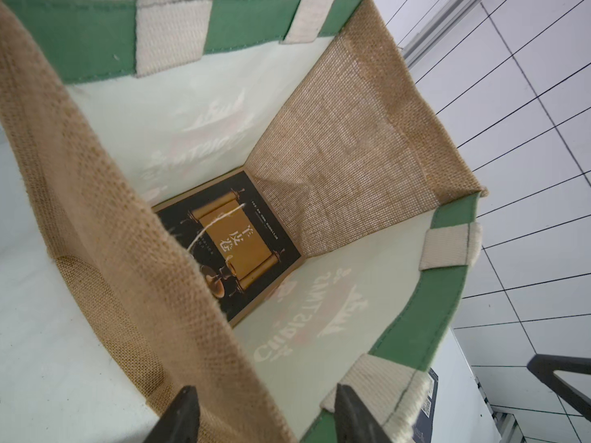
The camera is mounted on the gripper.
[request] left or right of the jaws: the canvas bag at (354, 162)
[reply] right
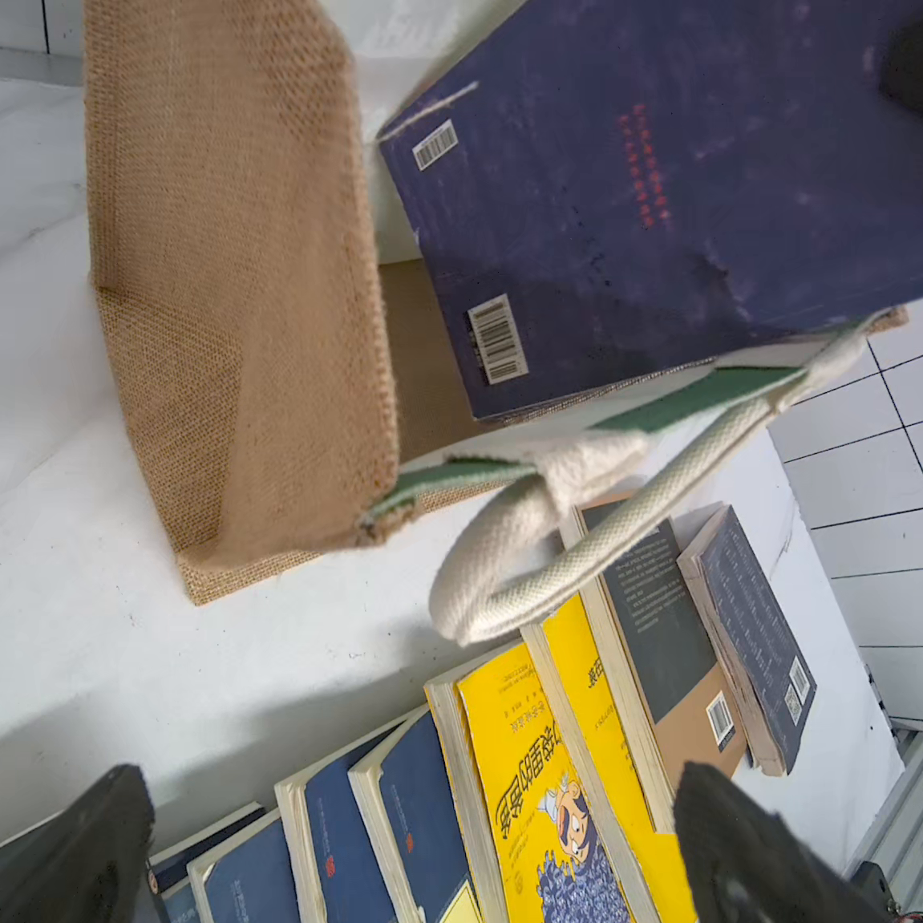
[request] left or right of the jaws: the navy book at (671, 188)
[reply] right
